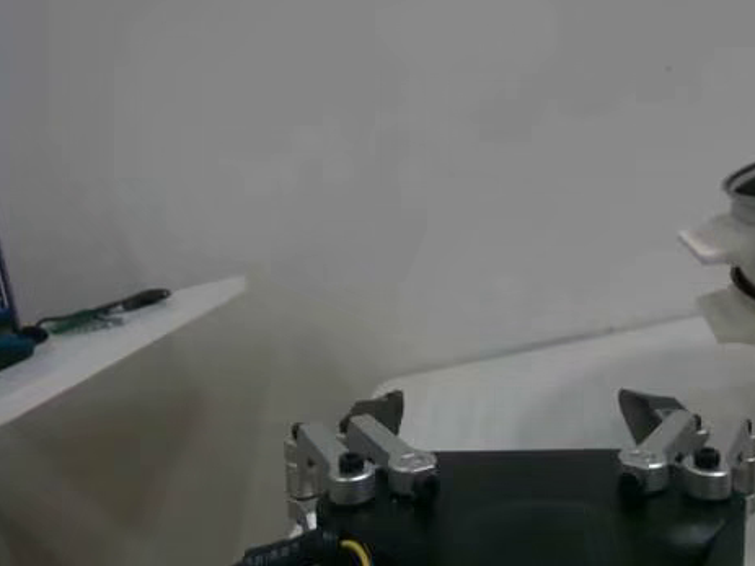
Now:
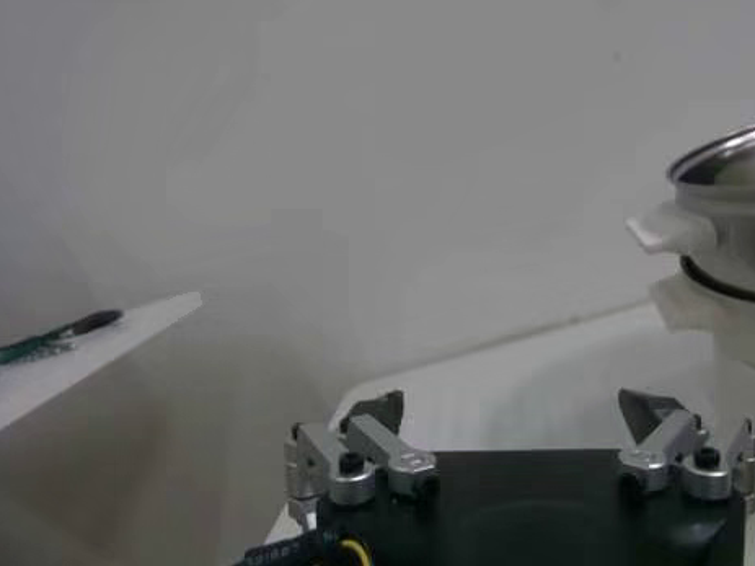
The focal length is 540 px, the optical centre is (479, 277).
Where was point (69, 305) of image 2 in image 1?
[118, 283]
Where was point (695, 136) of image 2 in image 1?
[745, 152]
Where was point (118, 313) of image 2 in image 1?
[166, 293]
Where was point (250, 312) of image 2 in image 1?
[289, 301]
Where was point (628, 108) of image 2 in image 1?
[678, 120]
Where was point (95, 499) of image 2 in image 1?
[128, 473]
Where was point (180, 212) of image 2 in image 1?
[229, 200]
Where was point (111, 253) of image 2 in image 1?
[162, 235]
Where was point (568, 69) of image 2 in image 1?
[620, 78]
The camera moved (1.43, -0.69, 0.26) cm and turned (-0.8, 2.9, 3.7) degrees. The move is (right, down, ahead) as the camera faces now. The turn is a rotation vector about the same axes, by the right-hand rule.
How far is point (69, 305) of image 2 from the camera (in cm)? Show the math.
Match in image 1: (118, 283)
Lens distortion: small
Corrected for the turn = (118, 283) rotated by (0.8, -2.9, -3.7) degrees = (78, 301)
Shift in x = 78 - 69 = 9 px, too small to triangulate
Depth by eye ~ 78.1 cm
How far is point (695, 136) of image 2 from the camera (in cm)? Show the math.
Match in image 1: (745, 152)
Lens distortion: small
Corrected for the turn = (745, 152) rotated by (0.8, -2.9, -3.7) degrees = (704, 131)
Shift in x = 704 - 695 = 9 px, too small to triangulate
Depth by eye ~ 68.0 cm
